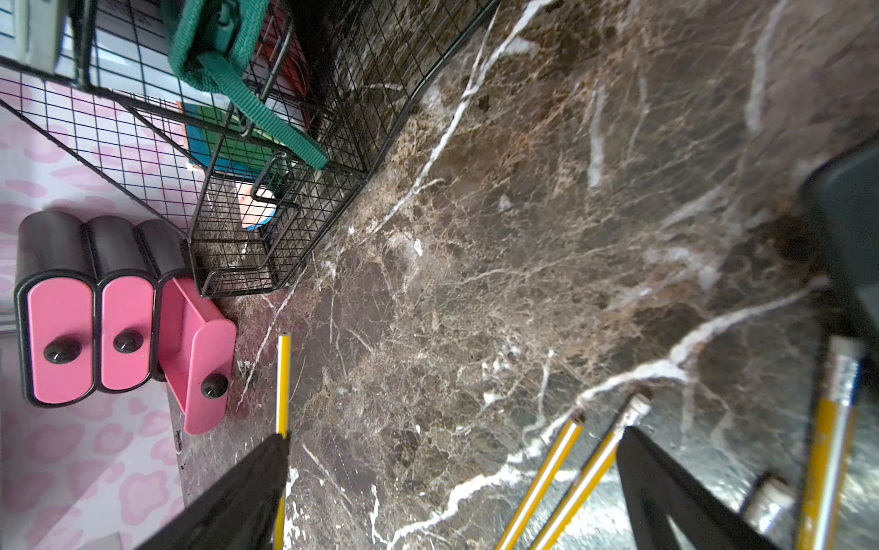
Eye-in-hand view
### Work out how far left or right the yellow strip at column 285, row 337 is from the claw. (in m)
0.163 meters to the left.

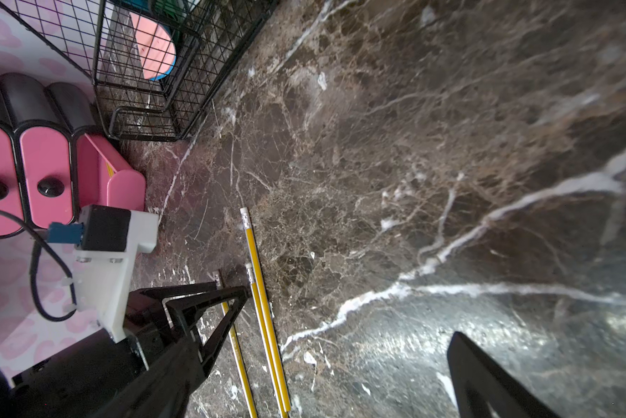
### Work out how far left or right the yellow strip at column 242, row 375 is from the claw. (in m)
0.085 meters to the left.

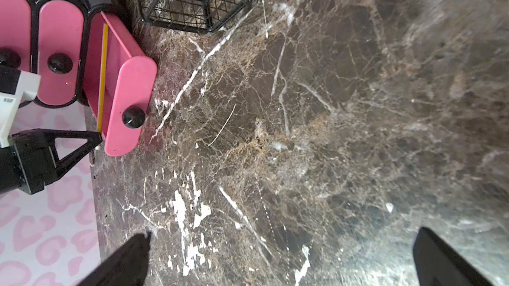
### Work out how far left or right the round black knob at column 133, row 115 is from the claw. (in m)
0.202 meters to the left.

